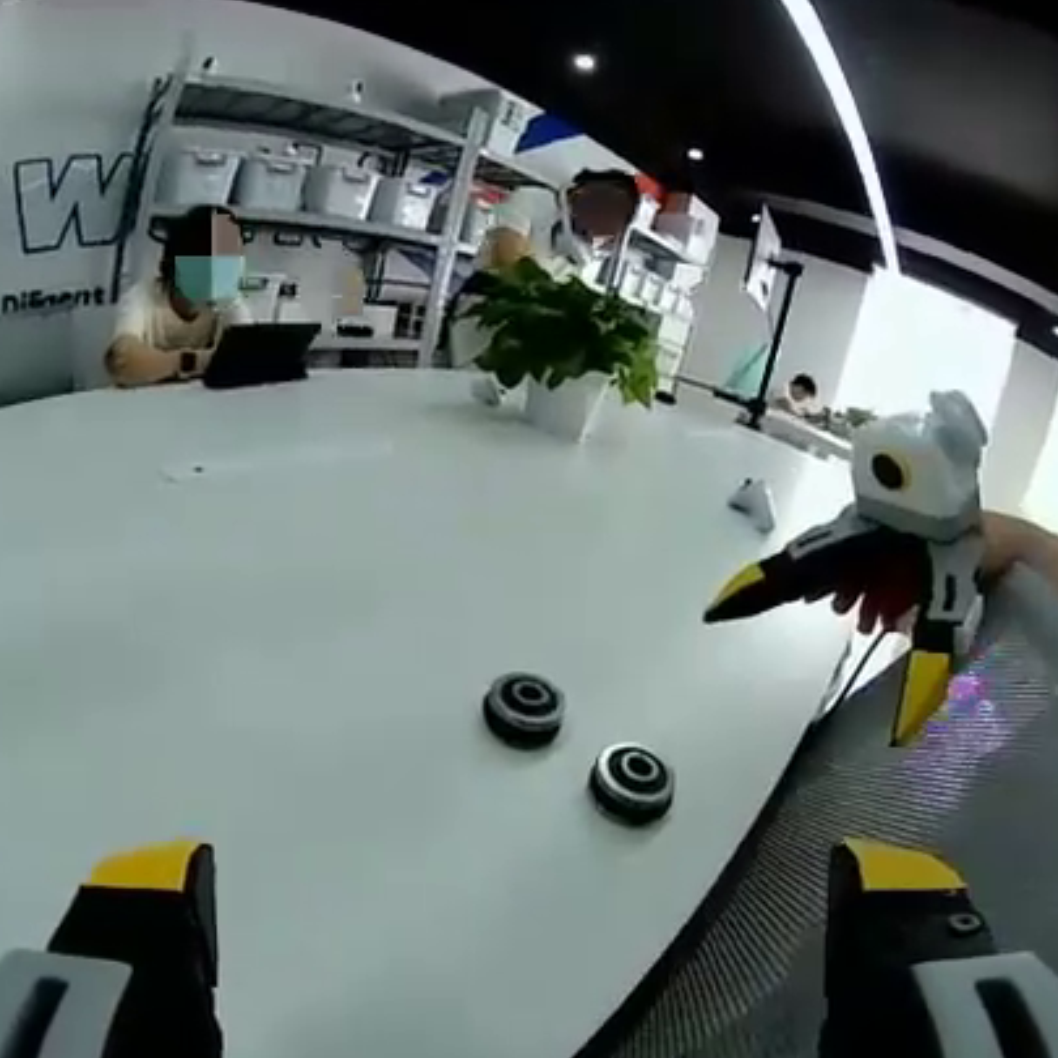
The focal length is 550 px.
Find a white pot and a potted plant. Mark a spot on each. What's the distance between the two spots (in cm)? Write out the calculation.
White pot: at (565, 408), depth ≈ 93.7 cm
Potted plant: at (570, 340), depth ≈ 85.3 cm
Offset across the image ≈ 9.5 cm
Depth offset = 93.7 - 85.3 = 8.4 cm
Straight-line distance = sqrt(offset across the image^2 + depth offset^2) = sqrt(9.5^2 + 8.4^2) = 12.7 cm
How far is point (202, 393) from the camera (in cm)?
79.2
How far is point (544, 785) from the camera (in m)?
0.266
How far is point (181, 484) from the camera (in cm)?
46.5
